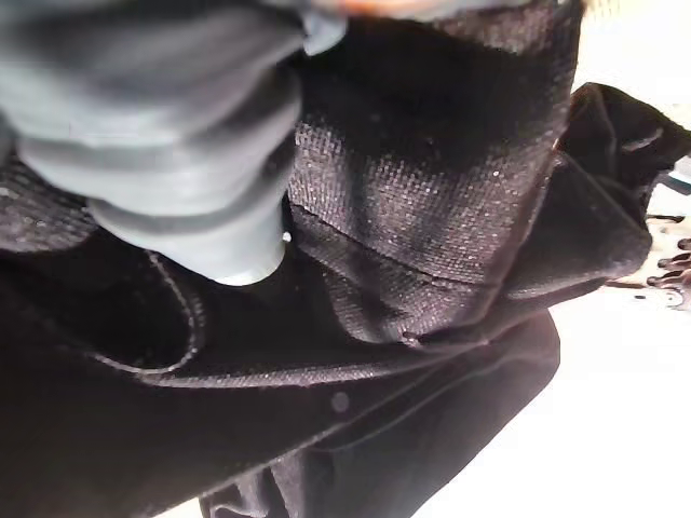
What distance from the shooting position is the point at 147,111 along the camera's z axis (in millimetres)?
38

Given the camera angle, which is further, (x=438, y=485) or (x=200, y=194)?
(x=438, y=485)

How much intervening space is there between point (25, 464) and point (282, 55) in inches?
3.28

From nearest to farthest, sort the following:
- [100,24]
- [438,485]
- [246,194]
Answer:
1. [100,24]
2. [246,194]
3. [438,485]

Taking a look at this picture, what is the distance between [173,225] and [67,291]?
33mm

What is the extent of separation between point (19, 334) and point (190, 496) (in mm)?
48

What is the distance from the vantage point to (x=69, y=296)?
0.067 meters

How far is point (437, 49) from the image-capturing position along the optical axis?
4.9 centimetres

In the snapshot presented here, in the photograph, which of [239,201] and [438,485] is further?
[438,485]

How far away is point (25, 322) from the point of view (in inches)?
2.50

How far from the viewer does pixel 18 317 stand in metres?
0.063

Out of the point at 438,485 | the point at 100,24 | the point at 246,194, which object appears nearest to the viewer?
the point at 100,24

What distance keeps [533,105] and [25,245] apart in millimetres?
85

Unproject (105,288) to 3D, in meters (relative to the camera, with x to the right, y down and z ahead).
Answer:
(-0.046, 0.003, 0.070)

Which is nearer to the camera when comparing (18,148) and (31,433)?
(18,148)

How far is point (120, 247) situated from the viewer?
0.065 meters

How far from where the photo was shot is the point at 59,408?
69mm

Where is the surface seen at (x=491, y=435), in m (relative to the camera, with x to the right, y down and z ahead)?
(0.056, 0.055, 0.118)

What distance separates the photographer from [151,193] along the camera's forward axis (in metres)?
0.047

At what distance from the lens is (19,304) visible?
0.205ft

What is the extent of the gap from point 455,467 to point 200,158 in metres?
0.122

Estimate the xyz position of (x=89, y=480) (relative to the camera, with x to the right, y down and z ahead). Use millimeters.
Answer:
(-46, 40, 66)
